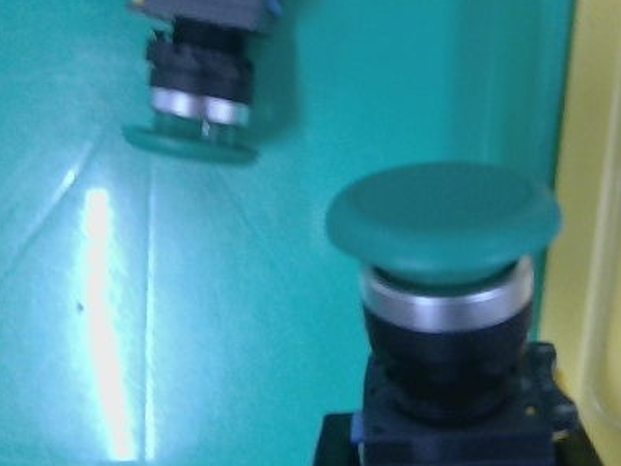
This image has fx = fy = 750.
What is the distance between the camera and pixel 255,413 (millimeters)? 257 millimeters
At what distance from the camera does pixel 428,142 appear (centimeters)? 23.0 centimeters
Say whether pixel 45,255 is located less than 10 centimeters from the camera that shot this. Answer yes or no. no
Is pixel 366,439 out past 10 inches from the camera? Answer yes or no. no
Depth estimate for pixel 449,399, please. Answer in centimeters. 13.1 centimeters
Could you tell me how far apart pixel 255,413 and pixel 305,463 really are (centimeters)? 2.4 centimeters
